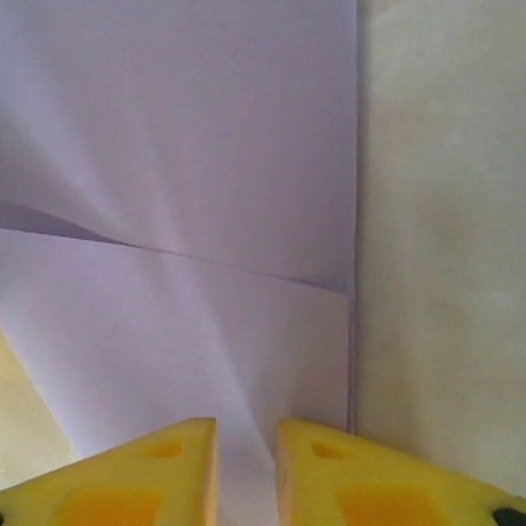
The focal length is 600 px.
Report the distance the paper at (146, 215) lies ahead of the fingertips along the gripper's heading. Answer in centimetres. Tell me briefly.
Estimated 2.8 cm.
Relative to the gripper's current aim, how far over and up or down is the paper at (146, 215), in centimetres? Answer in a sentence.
The move is 1.8 cm left and 2.7 cm up.
